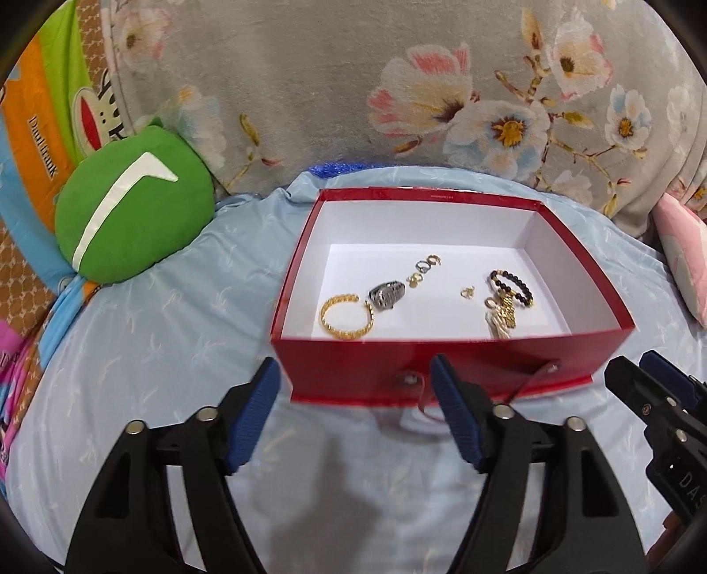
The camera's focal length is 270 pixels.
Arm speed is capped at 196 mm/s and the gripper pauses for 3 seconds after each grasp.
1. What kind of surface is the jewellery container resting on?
A light blue patterned cloth, like a bedsheet
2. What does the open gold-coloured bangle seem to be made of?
It seems to be made of gold-coloured metal.
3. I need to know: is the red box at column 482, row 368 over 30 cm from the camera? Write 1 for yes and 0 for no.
0
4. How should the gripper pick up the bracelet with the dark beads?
Grip it gently by a few beads and lift slowly so that it doesn't snag or snap.
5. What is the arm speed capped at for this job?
The arm speed is capped at 196 mm/s.
